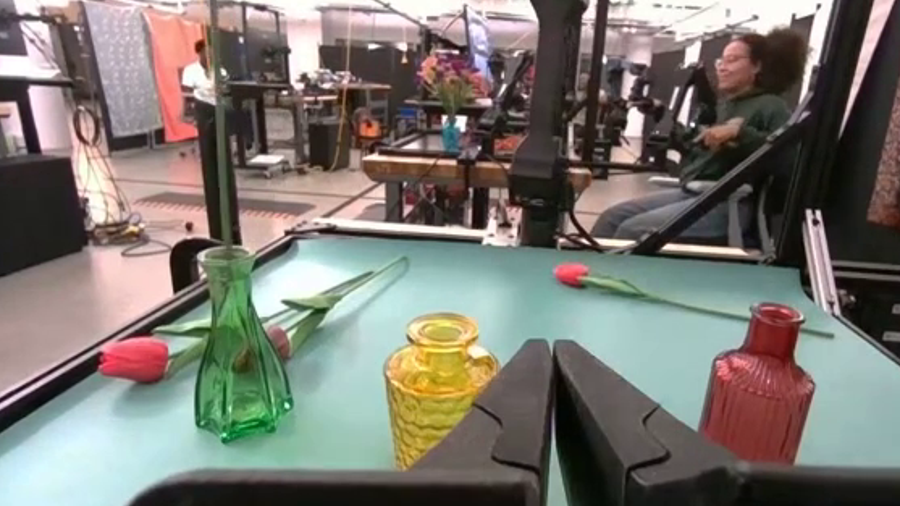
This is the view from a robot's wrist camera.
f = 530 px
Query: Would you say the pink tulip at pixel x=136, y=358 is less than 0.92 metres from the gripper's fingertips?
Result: yes
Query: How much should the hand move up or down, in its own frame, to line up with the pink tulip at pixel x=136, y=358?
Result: down 0.147 metres
